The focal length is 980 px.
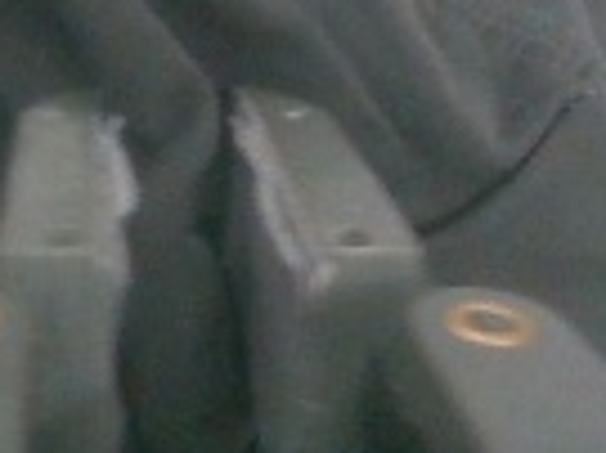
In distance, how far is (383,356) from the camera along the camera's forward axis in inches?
2.98

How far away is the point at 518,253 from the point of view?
137 millimetres

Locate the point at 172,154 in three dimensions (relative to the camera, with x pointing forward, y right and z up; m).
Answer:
(0.104, -0.014, 0.008)

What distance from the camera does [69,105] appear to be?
10.2cm

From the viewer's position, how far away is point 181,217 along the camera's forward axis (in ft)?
0.340

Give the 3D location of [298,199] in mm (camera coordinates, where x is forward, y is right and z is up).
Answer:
(86, -1, 2)

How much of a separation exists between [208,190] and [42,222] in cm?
2.9

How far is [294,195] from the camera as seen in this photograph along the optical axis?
0.284 ft

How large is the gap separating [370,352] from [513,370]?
0.039 feet

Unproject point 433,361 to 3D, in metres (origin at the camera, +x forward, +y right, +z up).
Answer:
(0.070, 0.008, -0.009)

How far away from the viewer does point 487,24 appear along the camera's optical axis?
14.0 centimetres

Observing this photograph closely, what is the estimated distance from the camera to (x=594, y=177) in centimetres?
14.3

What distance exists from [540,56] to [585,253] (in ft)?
0.089

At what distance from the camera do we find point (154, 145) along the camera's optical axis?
105 millimetres

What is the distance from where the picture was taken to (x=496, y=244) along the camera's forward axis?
0.135m

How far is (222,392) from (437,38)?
5.6 centimetres

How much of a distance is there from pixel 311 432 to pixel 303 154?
26 millimetres
